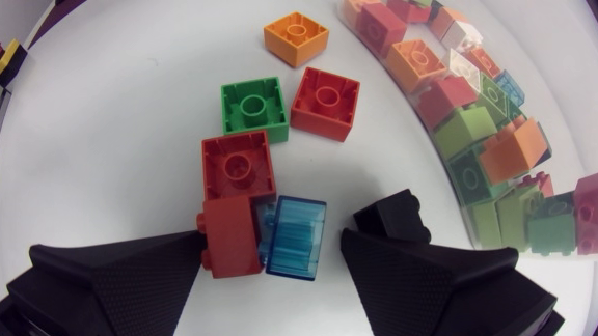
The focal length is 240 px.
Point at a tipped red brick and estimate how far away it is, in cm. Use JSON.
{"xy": [230, 241], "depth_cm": 8.7}
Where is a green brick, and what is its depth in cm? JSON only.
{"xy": [255, 109], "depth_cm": 12.6}
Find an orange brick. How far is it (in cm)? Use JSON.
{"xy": [297, 37], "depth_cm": 13.5}
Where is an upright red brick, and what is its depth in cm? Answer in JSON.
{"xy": [237, 165], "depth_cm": 11.2}
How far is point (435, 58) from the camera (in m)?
0.095
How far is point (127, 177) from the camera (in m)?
0.128
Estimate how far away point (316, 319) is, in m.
0.103
